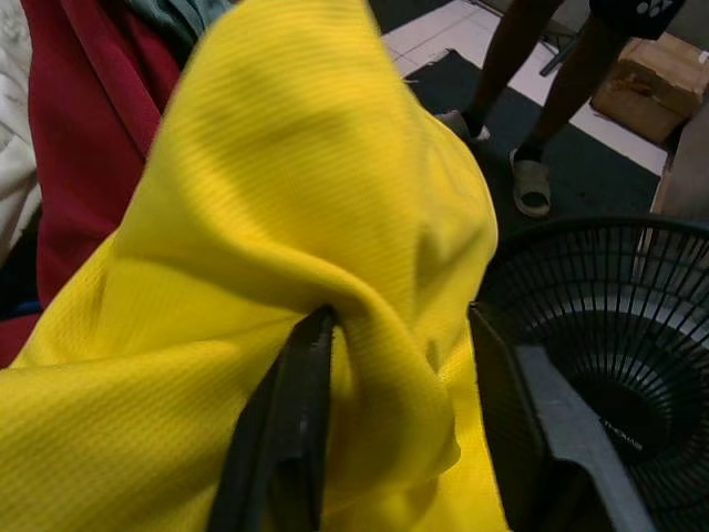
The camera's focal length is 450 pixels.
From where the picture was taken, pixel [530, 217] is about 104.0 centimeters away.
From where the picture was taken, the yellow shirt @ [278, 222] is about 10.0 centimeters away.
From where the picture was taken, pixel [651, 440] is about 34.6 centimeters away.
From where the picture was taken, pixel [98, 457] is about 8.5 centimeters away.
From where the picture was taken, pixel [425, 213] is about 10.3 centimeters away.
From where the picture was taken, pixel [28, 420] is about 8.0 centimeters away.
